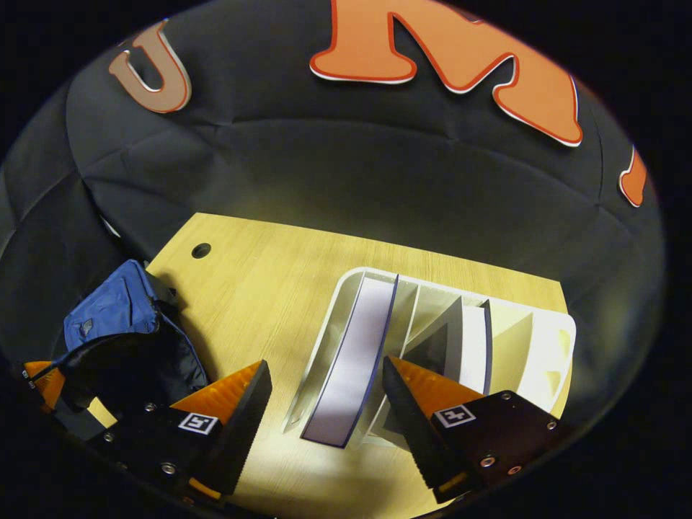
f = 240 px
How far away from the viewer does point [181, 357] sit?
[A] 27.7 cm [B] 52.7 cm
[A]
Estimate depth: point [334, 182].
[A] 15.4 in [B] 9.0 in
[A]
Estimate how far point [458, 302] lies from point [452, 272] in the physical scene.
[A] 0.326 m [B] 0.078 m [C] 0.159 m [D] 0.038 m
[A]
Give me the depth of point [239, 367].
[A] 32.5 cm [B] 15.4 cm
[A]
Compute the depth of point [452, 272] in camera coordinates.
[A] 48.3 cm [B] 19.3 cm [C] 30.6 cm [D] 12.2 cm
[A]
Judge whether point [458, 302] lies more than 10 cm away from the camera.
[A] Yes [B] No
[A]
